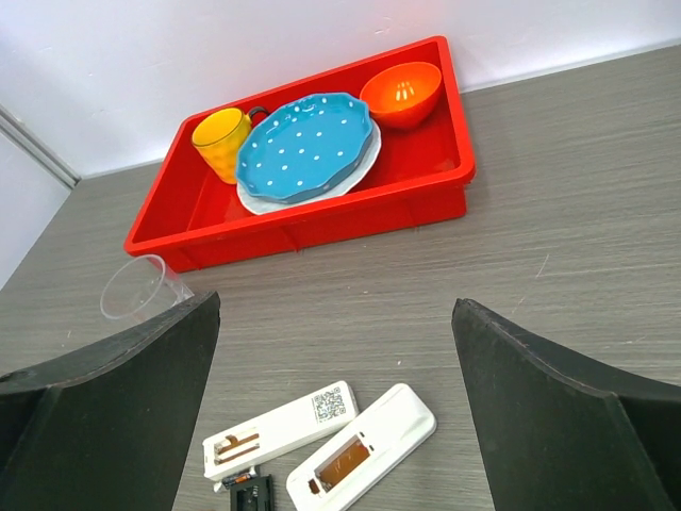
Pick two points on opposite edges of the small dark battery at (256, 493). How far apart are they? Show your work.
True size ~ 3.7 cm
Edge pixels: (231, 495), (273, 493)
Apparent size = sqrt((273 - 231)**2 + (495 - 493)**2) = 42 px
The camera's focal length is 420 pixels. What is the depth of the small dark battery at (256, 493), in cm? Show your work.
Distance = focal length * true size / apparent size = 420 * 3.7 / 42 = 37.0 cm
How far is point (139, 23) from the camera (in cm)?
62.0
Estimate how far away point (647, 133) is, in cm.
44.6
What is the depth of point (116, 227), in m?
0.710
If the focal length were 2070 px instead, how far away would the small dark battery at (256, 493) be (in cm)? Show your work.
Distance = focal length * true size / apparent size = 2070 * 3.7 / 42 = 182.4 cm
